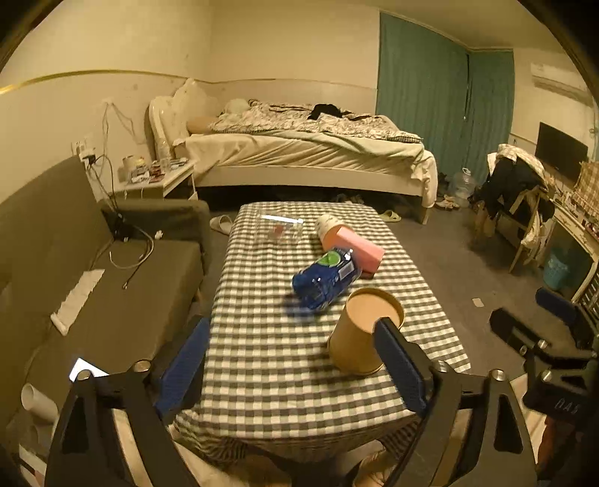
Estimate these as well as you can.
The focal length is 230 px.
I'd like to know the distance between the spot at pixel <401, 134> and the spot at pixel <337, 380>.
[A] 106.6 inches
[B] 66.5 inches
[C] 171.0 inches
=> [B] 66.5 inches
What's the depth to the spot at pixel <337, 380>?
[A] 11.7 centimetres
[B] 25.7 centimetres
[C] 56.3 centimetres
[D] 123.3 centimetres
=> [B] 25.7 centimetres
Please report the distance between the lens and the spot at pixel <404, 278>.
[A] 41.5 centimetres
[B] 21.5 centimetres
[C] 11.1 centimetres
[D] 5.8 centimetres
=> [A] 41.5 centimetres
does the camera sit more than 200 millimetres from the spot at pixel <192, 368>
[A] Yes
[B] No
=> [B] No
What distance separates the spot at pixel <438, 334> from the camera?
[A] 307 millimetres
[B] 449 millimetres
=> [A] 307 millimetres
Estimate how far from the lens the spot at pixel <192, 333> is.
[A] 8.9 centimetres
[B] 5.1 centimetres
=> [A] 8.9 centimetres
